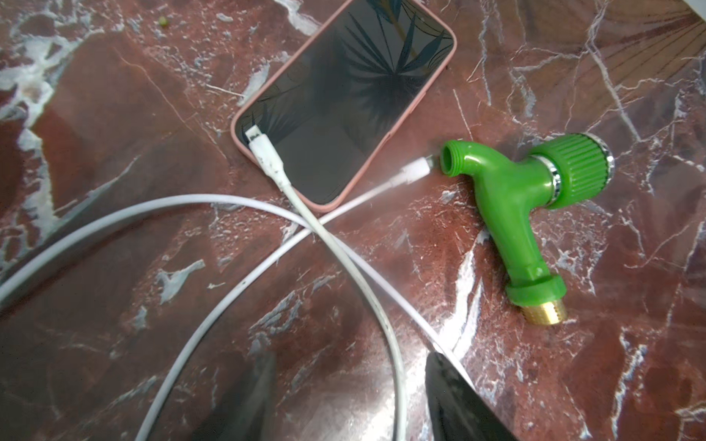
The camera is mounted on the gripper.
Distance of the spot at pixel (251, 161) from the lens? The camera is 0.15 meters from the spot at pixel (251, 161).
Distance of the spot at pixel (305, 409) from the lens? The camera is 0.13 meters from the spot at pixel (305, 409).
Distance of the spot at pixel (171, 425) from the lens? The camera is 0.12 meters from the spot at pixel (171, 425).
